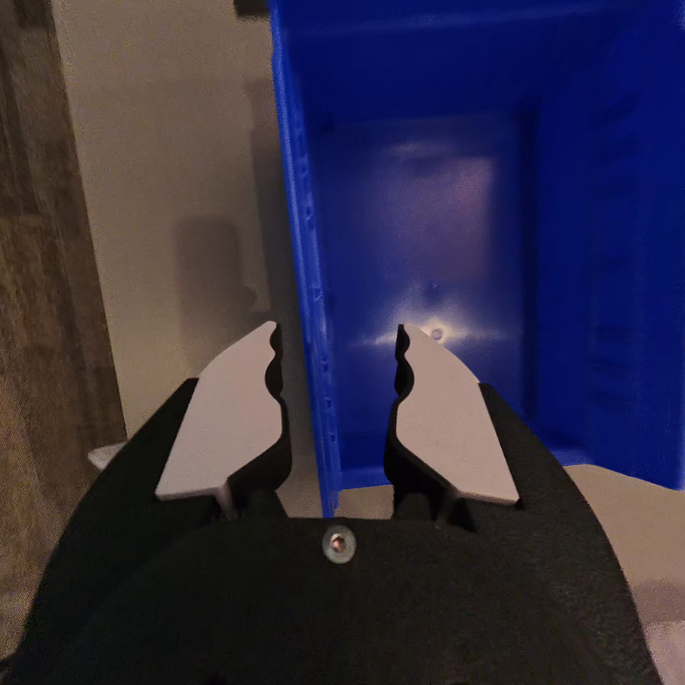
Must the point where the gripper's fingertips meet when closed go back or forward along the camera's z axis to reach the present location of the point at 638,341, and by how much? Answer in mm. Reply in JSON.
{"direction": "forward", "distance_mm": 39}

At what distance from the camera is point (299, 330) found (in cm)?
25.1

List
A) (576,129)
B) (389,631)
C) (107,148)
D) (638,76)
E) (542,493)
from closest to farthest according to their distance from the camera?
1. (389,631)
2. (542,493)
3. (638,76)
4. (576,129)
5. (107,148)

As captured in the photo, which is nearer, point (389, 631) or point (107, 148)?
point (389, 631)

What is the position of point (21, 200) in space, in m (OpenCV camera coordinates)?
(-0.985, -0.436, 0.881)

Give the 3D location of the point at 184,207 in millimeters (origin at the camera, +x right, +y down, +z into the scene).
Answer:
(-129, -110, 234)

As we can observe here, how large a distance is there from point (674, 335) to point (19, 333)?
146.2cm

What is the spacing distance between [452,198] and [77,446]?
1.35m

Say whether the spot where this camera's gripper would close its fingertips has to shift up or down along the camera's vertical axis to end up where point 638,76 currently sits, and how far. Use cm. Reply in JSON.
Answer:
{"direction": "up", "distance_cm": 14.7}

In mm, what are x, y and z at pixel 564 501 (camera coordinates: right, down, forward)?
(47, 33, 60)

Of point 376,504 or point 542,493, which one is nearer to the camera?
point 542,493

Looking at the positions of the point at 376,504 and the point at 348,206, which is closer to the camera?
the point at 348,206

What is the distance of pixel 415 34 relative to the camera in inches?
6.52

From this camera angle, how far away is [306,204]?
0.552ft

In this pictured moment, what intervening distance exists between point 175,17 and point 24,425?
1.33 meters

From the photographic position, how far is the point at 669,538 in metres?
0.29

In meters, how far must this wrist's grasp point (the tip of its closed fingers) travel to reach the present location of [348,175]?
0.16

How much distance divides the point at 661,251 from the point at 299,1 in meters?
0.24

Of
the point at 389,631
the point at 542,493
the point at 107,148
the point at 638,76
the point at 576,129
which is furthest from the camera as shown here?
the point at 107,148

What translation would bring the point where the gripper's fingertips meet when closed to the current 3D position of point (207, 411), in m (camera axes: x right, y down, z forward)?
(-0.036, 0.027, -0.065)

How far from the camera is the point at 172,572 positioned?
1.79 inches

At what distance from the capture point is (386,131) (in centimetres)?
23.2

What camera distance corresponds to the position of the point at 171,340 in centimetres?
24.9

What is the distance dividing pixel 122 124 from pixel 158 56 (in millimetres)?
57

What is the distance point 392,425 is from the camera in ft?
0.25

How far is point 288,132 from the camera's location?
0.457 ft
